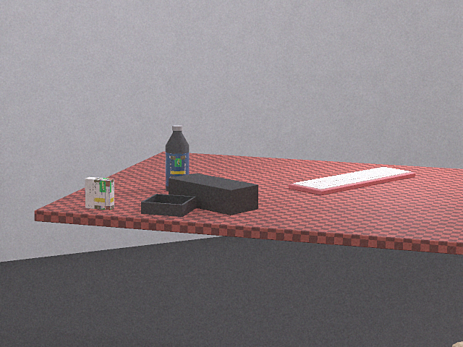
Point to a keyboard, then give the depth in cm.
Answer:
(351, 181), 339.8 cm

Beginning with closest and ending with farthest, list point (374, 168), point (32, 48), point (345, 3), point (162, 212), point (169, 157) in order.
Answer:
1. point (162, 212)
2. point (169, 157)
3. point (374, 168)
4. point (32, 48)
5. point (345, 3)

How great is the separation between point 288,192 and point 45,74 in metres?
2.365

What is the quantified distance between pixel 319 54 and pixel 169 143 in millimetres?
2893

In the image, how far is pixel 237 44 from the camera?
19.079ft

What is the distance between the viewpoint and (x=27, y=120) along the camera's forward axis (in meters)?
5.362

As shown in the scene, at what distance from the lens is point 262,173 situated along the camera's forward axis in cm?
359.2

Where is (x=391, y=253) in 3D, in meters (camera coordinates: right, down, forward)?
(0.790, 0.394, 5.644)

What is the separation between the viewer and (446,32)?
642.1 cm

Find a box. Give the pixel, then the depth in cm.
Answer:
(99, 193), 305.3 cm

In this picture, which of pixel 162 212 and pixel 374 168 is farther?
pixel 374 168

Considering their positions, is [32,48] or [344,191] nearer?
[344,191]

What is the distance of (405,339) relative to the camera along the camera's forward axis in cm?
436.2

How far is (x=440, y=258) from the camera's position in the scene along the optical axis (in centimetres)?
555.6

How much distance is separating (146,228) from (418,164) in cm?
375.4

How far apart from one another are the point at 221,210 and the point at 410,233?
1.673 ft

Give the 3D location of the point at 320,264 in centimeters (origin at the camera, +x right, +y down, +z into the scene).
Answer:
(42.3, 43.3, 541.7)

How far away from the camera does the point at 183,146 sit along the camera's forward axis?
3280 mm

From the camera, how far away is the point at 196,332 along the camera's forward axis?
14.512 feet
